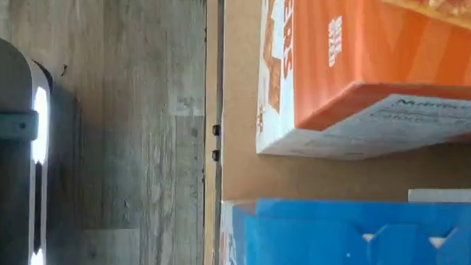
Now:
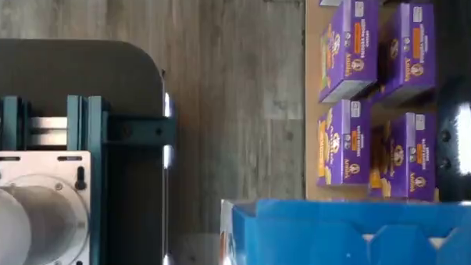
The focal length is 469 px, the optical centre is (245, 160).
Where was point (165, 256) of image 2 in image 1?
[38, 250]
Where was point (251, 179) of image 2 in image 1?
[154, 174]
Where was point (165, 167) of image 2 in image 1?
[38, 162]
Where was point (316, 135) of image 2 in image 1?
hidden
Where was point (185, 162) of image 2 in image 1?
[87, 158]
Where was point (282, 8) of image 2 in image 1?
[188, 5]
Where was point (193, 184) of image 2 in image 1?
[95, 179]
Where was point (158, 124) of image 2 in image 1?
[22, 118]
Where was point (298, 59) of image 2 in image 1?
[204, 57]
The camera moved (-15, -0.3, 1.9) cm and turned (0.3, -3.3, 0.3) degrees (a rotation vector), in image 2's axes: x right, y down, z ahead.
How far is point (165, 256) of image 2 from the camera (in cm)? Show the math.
Same point in image 1: (38, 250)
Lens distortion: small
Without the rotation = (38, 250) rotated by (-0.3, 3.3, -0.3) degrees = (70, 251)
Shift in x = 70 − 165 = -95 px
Pixels from centre = 70 − 245 = -175 px
Depth = (focal length × move right − pixels from centre × move ahead) / shift = (469 × (-15) − (-175) × 1.9) / (-95) = (-7035 − (-332.5)) / (-95) = -6702.5 / (-95) = 70.6 cm
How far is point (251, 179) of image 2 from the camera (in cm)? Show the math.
Same point in image 1: (154, 174)
Lens distortion: small
Without the rotation = (154, 174) rotated by (-0.3, 3.3, -0.3) degrees = (182, 177)
Shift in x = 182 − 251 = -69 px
Pixels from centre = 182 − 245 = -63 px
Depth = (focal length × move right − pixels from centre × move ahead) / shift = (469 × (-15) − (-63) × 1.9) / (-69) = (-7035 − (-119.7)) / (-69) = -6915.3 / (-69) = 100.2 cm
